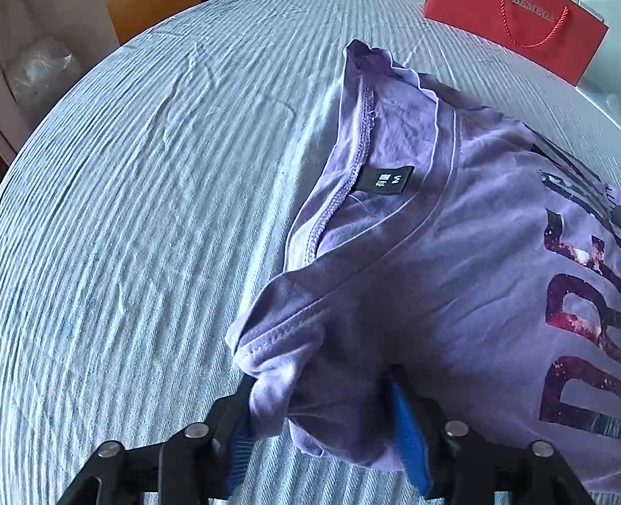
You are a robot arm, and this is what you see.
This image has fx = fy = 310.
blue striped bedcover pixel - column 127, row 234
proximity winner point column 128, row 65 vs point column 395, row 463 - Point column 395, row 463.
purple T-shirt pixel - column 467, row 264
